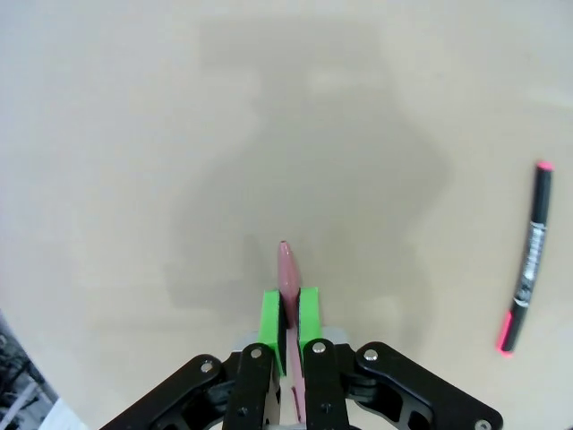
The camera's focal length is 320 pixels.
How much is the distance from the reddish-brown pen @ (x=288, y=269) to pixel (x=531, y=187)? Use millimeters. around 139mm
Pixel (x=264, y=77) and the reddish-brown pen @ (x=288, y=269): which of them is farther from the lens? the reddish-brown pen @ (x=288, y=269)
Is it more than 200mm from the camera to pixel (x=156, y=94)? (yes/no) no
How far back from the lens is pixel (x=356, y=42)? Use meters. around 0.12m
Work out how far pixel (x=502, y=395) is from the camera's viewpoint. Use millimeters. around 203mm
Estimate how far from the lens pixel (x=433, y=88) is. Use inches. around 5in
